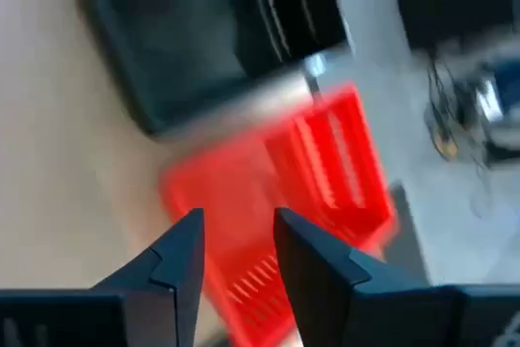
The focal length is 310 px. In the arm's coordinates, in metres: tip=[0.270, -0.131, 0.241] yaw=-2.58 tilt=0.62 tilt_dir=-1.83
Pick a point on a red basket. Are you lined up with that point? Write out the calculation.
Red basket: pixel (295, 147)
Spot straight below the gripper: (135, 205)
Offset right in the image ≈ 0.167 m
Offset up in the image ≈ 0.058 m
Image right, in the arm's axes = (cos(yaw), sin(yaw)) = (cos(-2.58), sin(-2.58)) = (-0.846, -0.533)
Image up, in the arm's axes = (-sin(yaw), cos(yaw)) = (0.533, -0.846)
Move = offset right · image right + offset up · image up = 0.167 · (-0.846, -0.533) + 0.058 · (0.533, -0.846) = (-0.110, -0.138) m
Goal = tip + move = (0.270, -0.131) + (-0.110, -0.138) = (0.160, -0.269) m
Length of the move = √((-0.110)² + (-0.138)²) = 0.176 m
Lined up (within 0.02 m)? 0.176 ≥ 0.02, so no
